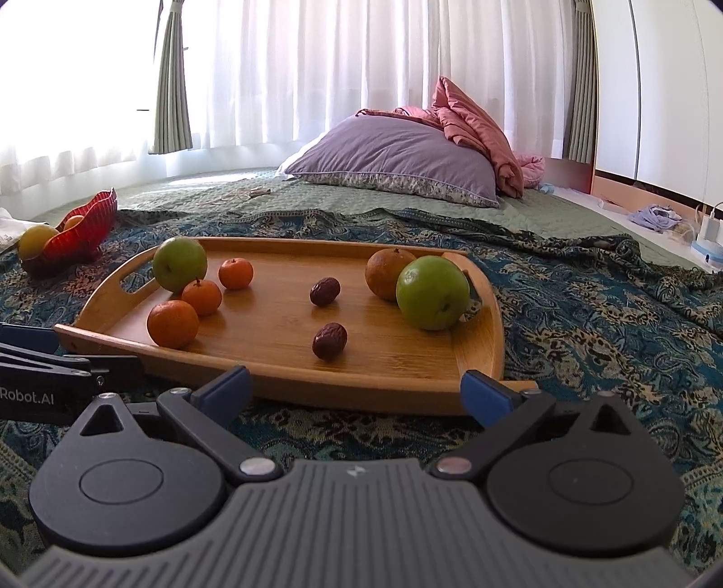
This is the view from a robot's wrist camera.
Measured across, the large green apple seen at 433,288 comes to 6 centimeters.
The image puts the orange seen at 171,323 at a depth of 21 centimeters.
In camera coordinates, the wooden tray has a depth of 23 centimeters.
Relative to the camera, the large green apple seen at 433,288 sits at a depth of 24 centimeters.
